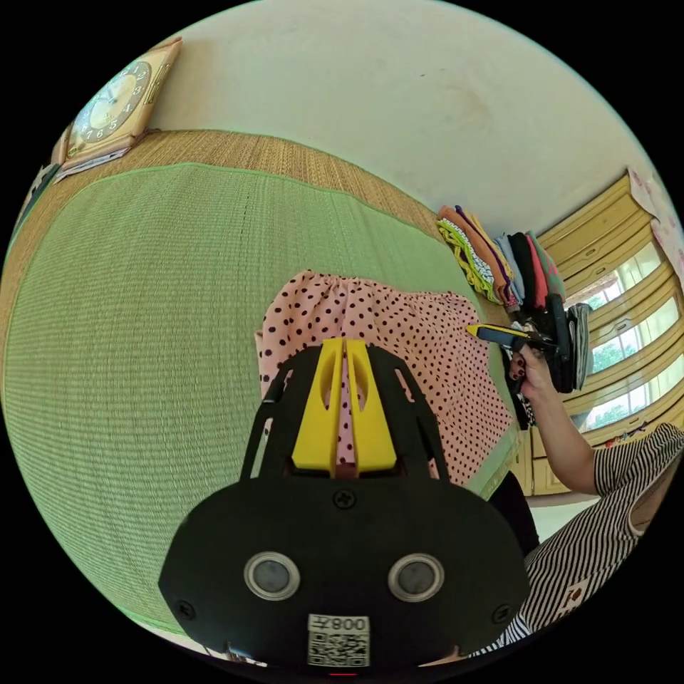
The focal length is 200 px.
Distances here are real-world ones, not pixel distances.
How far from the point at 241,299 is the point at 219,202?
0.635 ft

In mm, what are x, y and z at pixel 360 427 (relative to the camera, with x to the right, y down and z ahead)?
(6, 30, 74)

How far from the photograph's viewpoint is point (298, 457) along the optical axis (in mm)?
63

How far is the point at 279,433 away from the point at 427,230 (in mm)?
761

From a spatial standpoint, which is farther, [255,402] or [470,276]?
[470,276]

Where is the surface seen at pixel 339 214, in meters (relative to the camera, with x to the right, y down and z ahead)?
(-0.011, -0.277, 0.361)

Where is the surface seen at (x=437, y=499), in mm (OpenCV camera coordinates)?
(27, 44, 45)

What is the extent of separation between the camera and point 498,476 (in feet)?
1.149

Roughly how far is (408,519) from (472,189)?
109.5 centimetres

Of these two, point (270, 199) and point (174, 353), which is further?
point (270, 199)

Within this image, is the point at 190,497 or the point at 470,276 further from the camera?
the point at 470,276

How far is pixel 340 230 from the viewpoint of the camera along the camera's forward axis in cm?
34.5

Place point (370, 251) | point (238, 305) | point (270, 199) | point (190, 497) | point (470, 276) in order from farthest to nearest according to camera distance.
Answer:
point (470, 276), point (370, 251), point (270, 199), point (238, 305), point (190, 497)

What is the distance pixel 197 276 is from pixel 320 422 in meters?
0.234

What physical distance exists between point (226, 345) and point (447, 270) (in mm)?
610

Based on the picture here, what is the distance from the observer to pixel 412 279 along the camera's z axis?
0.411 metres

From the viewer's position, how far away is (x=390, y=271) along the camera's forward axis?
37.8cm

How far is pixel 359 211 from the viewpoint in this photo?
39.8 cm

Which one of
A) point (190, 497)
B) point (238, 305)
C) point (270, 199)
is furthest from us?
point (270, 199)

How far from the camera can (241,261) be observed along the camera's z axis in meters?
0.227

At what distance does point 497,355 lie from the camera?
56.3 centimetres

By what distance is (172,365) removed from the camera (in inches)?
6.13

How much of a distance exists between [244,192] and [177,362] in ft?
1.006
